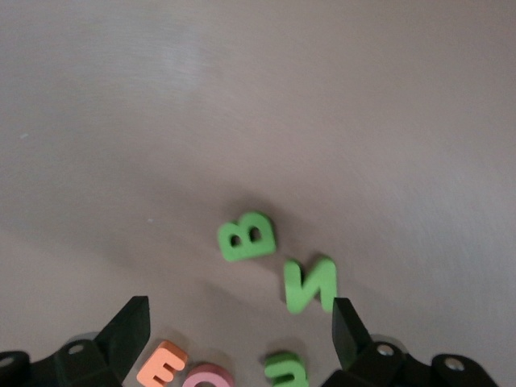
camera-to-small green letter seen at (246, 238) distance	179 mm
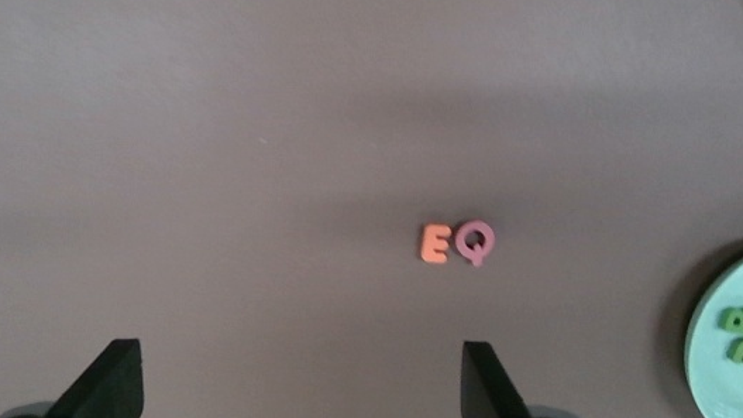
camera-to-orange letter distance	456 mm
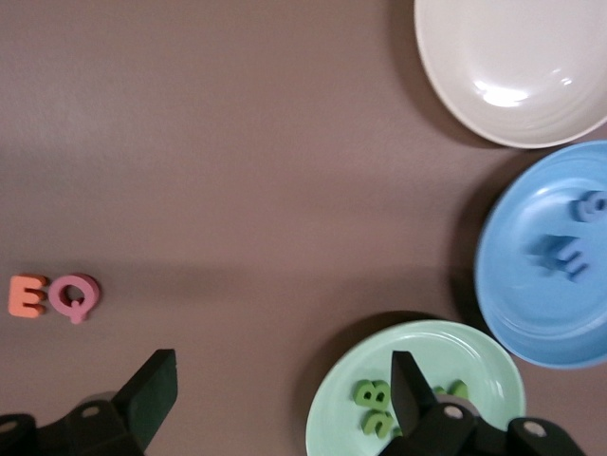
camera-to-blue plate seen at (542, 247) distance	325 mm
